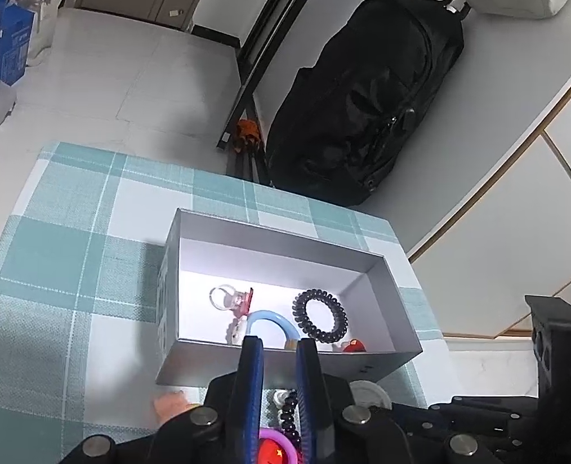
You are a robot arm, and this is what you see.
<question>How much is the distance from the spot at (174, 132) to the spot at (496, 345), in cm? Roughly is fine.</question>
<answer>151</answer>
<question>How far does the camera sit from the spot at (264, 201), in cm? Roughly is fine.</question>
<answer>38</answer>
<question>Tell me which of the spot at (514, 145) and the spot at (188, 297) sits nearer to the lens.</question>
<answer>spot at (188, 297)</answer>
<question>Depth-wise, how much farther is the spot at (496, 345) than the spot at (415, 345), in cm? Roughly is fine.</question>
<answer>95</answer>
<question>i need the depth for the spot at (472, 155)
Answer in cm. Roughly is fine.</question>
<answer>46</answer>
<question>How far is the spot at (188, 297) to the spot at (264, 201), in cm? Roughly is fine.</question>
<answer>16</answer>
<question>how about the spot at (174, 132), is it farther than 50 cm from the camera</question>
<answer>yes</answer>
